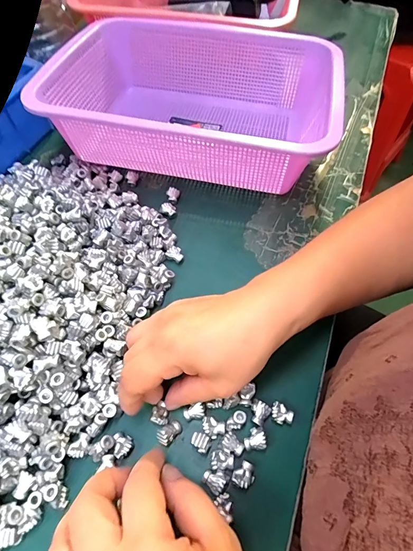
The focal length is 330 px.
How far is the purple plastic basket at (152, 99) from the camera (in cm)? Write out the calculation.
Opposite edges: (24, 86), (341, 140)
Real span ≈ 36.5 cm
Apparent span = √((341 − 24)² + (140 − 86)²) = 322 px
Distance = focal length × real span ÷ apparent span = 330 × 36.5 ÷ 322 = 37.4 cm
